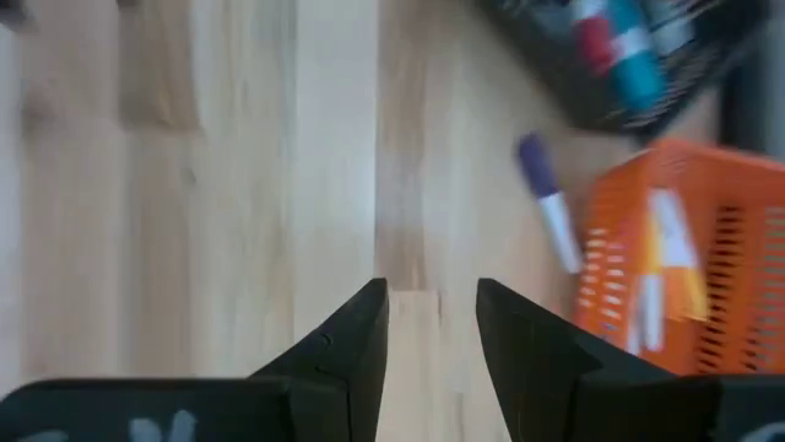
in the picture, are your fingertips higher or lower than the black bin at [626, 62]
Lower

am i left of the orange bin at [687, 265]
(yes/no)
Yes

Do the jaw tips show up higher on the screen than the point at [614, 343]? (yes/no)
Yes

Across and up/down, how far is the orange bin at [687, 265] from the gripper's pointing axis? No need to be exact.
Right: 17 centimeters, down: 5 centimeters

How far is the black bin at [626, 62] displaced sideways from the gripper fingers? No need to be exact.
Right: 10 centimeters

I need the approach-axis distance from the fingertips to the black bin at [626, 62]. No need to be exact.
About 12 centimeters

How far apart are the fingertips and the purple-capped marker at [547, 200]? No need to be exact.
About 14 centimeters

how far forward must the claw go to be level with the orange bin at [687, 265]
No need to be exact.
About 12 centimeters

